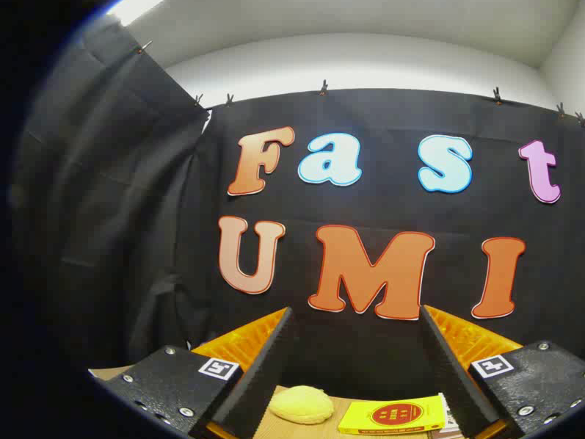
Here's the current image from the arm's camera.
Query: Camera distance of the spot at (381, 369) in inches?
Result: 23.7 inches
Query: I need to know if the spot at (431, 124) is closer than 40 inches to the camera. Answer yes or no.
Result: yes
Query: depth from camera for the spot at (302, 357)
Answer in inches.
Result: 28.5 inches
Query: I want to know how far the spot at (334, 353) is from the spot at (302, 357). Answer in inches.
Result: 4.8 inches
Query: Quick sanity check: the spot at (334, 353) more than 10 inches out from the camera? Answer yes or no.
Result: yes
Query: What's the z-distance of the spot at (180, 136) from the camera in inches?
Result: 47.2 inches
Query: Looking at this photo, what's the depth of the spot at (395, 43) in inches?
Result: 41.3 inches
